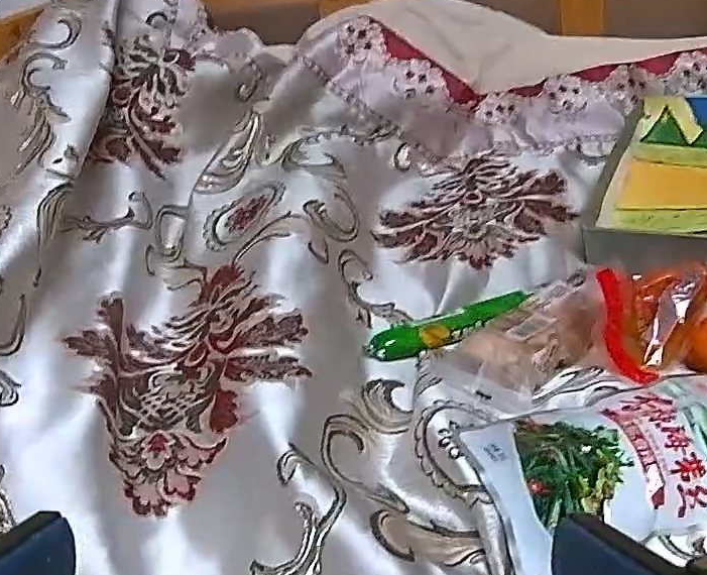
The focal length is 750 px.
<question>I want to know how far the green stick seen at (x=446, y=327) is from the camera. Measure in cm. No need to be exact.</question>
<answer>I'd say 44cm.</answer>
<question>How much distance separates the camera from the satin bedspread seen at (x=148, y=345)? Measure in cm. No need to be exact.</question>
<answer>43cm or so.</answer>
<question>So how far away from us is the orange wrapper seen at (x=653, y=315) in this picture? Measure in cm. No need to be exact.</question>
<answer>Somewhere near 39cm.</answer>
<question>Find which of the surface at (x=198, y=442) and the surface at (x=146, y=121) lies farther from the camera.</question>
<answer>The more distant is the surface at (x=146, y=121).</answer>
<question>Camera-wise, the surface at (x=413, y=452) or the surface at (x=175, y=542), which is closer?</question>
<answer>Pretty sure it's the surface at (x=175, y=542).</answer>
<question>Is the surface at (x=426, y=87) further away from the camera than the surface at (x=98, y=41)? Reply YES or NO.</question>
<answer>YES</answer>
